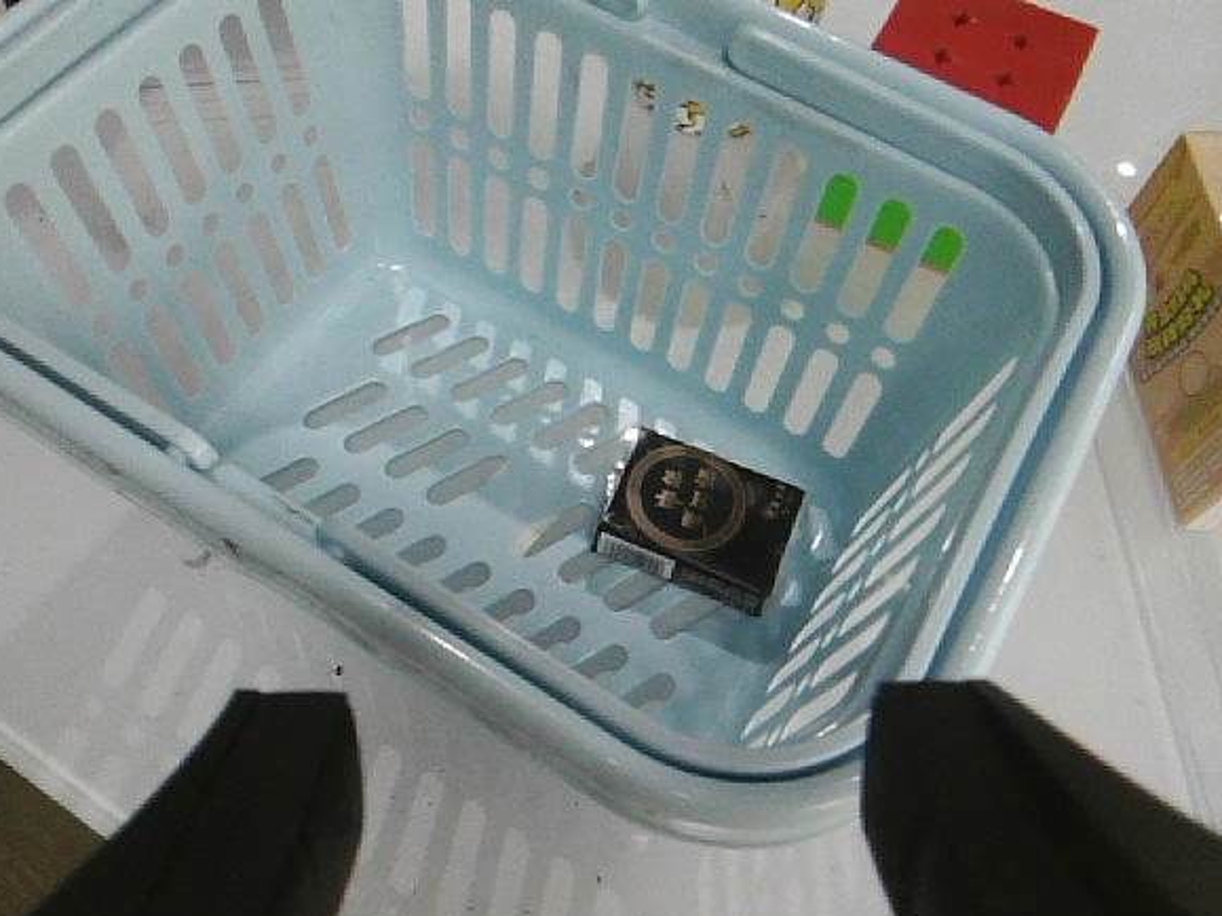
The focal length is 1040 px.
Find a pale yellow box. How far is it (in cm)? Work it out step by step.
Pixel: (1210, 317)
Edges: (1199, 134), (1199, 526)
Size in the image = 526 - 134 = 392 px
Actual size ≈ 17.0 cm
Depth = focal length × actual size / size in the image = 1040 × 17.0 / 392 = 45.1 cm
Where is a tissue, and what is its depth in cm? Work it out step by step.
Pixel: (701, 518)
Edges: (612, 487), (783, 554)
Size in the image = √((783 - 612)² + (554 - 487)²) = 184 px
Actual size ≈ 7.2 cm
Depth = focal length × actual size / size in the image = 1040 × 7.2 / 184 = 40.7 cm
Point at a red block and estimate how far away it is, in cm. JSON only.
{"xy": [982, 51], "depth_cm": 46.6}
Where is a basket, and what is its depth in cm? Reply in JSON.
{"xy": [115, 423], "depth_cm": 24.9}
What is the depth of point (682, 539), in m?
0.41
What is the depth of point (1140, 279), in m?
0.28
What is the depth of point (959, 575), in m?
0.24
